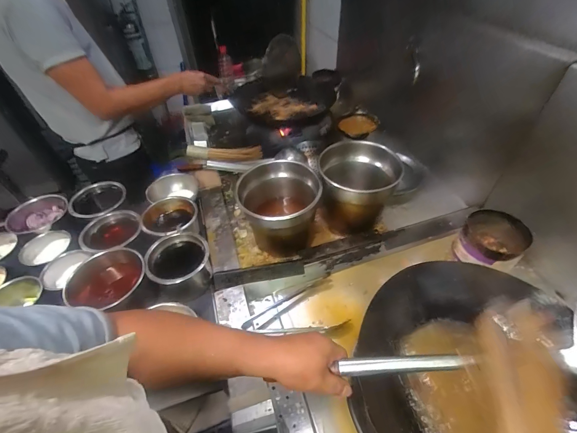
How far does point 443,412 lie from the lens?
52.0 centimetres

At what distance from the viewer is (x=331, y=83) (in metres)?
1.552

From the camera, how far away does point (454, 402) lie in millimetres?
521

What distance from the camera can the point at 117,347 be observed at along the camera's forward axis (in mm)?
239

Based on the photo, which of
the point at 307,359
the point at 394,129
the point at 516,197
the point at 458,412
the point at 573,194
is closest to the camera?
the point at 307,359

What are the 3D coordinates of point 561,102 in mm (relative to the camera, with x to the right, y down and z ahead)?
(641, -267, 672)

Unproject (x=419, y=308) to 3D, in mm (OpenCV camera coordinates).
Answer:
(288, 203, 630)

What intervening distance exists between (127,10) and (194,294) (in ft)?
7.862

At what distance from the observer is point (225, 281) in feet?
2.548

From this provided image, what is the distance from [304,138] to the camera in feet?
4.057

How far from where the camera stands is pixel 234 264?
2.694 ft

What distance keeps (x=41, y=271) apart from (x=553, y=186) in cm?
134.6

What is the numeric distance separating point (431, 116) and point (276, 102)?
75.8cm

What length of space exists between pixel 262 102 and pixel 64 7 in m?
0.730

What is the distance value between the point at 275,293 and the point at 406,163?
0.721 metres

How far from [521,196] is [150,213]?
1.116m

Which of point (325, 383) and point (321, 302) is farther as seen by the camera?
point (321, 302)

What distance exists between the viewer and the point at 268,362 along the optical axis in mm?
363

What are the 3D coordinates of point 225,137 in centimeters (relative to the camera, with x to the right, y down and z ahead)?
(-31.0, -38.6, 139.9)

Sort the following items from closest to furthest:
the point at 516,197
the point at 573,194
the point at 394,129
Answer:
1. the point at 573,194
2. the point at 516,197
3. the point at 394,129

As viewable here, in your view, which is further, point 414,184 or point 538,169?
point 414,184

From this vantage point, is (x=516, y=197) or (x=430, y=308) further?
(x=516, y=197)

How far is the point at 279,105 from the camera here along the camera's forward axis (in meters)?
1.323
